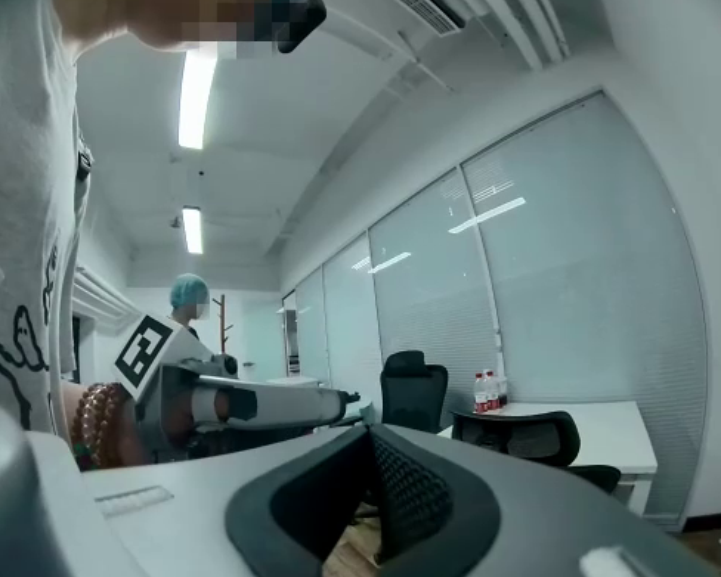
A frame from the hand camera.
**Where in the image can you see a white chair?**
I can't spot any white chair.

